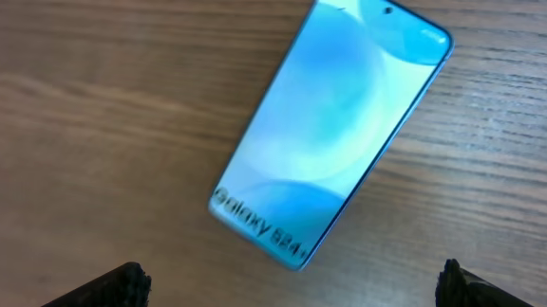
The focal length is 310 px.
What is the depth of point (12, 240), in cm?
27.4
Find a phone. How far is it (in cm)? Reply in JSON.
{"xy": [367, 55], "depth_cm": 16.3}
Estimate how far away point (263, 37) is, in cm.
18.6
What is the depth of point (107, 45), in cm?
21.5
